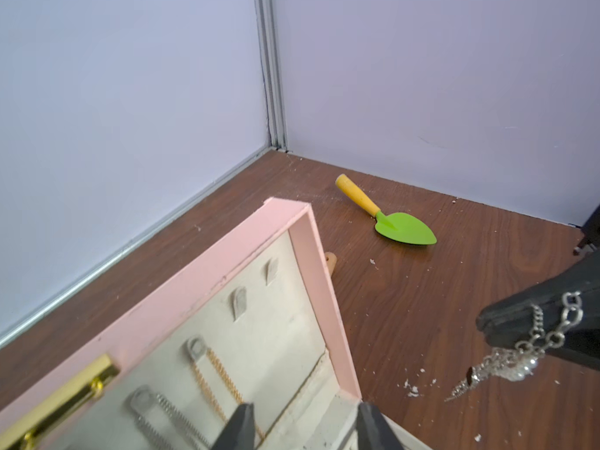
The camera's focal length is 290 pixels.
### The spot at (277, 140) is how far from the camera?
0.756 metres

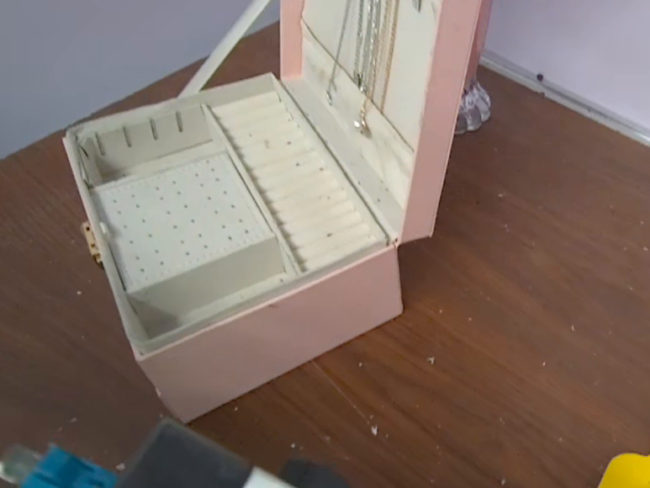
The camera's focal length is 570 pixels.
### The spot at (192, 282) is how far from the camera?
0.438 metres

